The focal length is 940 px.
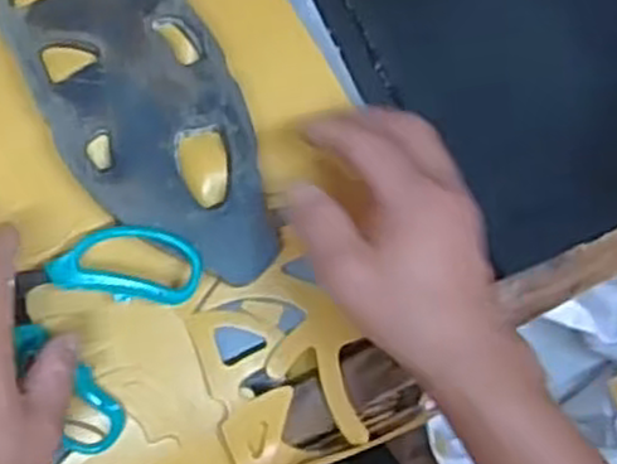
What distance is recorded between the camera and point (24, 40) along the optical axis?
53.1 centimetres

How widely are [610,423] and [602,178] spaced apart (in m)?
0.551

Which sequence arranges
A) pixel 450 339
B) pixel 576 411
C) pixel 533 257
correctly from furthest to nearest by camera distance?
pixel 576 411 > pixel 533 257 > pixel 450 339

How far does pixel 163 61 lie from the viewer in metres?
0.543

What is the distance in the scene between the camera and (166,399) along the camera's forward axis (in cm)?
53.9

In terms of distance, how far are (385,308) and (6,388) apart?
7.18 inches

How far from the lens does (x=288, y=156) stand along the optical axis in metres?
0.575

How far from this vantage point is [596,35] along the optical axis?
0.655 meters

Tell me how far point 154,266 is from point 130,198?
49mm

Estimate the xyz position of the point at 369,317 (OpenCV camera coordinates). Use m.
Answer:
(0.029, 0.041, 0.456)

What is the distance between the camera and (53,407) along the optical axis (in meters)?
0.454

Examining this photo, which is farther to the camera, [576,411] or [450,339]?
[576,411]

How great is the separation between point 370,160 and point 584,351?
0.790 m

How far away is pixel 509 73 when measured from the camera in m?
0.645

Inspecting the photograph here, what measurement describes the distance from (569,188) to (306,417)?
229 mm

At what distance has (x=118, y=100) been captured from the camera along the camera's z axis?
535mm

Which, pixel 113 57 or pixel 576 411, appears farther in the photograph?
pixel 576 411

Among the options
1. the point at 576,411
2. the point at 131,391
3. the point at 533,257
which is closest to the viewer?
the point at 131,391

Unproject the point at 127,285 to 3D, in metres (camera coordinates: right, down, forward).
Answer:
(-0.101, 0.030, 0.519)

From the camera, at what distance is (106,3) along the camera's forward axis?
0.541m

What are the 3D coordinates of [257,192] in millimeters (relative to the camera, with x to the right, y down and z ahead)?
(-29, -23, 539)

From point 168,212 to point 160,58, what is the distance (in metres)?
0.090
